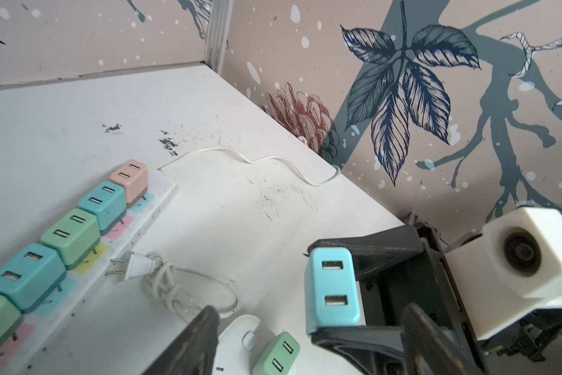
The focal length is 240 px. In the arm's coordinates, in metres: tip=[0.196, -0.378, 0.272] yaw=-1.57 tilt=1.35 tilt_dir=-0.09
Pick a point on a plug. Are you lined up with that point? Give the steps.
Plug: at (333, 291)
Where the gripper would land if it went straight down: below the picture
Error right in the picture ≈ 0.025 m
Error up in the picture ≈ 0.024 m
Picture right, in the arm's axes = (cos(yaw), sin(yaw)) = (cos(-1.57), sin(-1.57)) = (0.001, -1.000)
Picture up, in the arm's axes = (-sin(yaw), cos(yaw)) = (1.000, 0.001)
Move = error right × picture right + error up × picture up = 0.025 × (0.001, -1.000) + 0.024 × (1.000, 0.001) = (0.024, -0.025) m
Goal = tip + move = (0.196, -0.378) + (0.024, -0.025) = (0.220, -0.403) m
Distance to move = √(0.024² + (-0.025)²) = 0.035 m
Lined up (within 0.02 m)? 0.035 ≥ 0.02, so no
